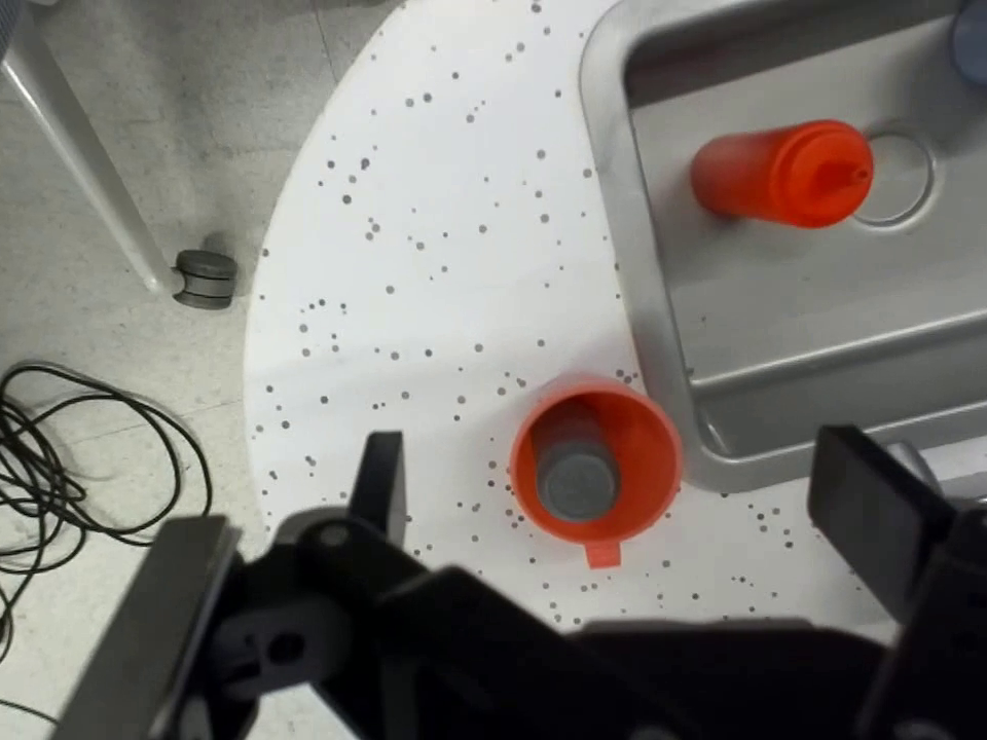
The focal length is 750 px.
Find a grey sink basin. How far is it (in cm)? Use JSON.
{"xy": [649, 287], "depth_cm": 25.9}
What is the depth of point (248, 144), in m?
0.822
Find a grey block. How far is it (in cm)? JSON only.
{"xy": [579, 486], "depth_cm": 22.7}
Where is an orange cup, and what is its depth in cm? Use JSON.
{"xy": [644, 452], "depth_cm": 24.3}
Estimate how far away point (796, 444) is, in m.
0.269
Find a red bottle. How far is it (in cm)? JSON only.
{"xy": [777, 175], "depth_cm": 23.3}
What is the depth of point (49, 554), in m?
0.973
